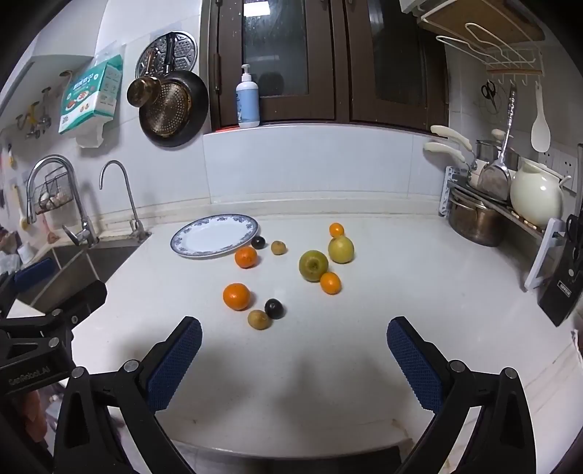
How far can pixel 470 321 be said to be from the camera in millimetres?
261

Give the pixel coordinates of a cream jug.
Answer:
[535,199]

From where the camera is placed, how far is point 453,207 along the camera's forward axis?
20.73 inches

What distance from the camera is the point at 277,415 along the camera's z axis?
0.596 feet

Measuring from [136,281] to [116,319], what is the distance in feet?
0.36

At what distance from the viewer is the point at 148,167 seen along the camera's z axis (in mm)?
551

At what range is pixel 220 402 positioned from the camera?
19.1 centimetres

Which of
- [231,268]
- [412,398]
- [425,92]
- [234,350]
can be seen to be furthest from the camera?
[425,92]

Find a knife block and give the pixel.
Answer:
(562,288)

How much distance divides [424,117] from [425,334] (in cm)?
65.9

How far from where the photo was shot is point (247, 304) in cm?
31.5

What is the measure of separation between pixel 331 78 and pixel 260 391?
28.42 inches

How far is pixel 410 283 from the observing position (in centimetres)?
35.6

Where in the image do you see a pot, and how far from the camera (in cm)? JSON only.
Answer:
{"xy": [477, 218], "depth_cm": 44.2}

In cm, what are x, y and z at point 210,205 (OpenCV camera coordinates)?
(-24.9, -13.1, 61.5)

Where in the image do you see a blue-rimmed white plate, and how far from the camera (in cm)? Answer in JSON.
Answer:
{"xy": [178, 246], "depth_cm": 47.3}

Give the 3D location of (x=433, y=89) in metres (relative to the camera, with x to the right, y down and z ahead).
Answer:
(0.452, -0.527, 0.486)

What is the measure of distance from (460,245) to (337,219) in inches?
13.58

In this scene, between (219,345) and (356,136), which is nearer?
(219,345)

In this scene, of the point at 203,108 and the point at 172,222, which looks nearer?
the point at 203,108

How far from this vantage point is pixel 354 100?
20.95 inches
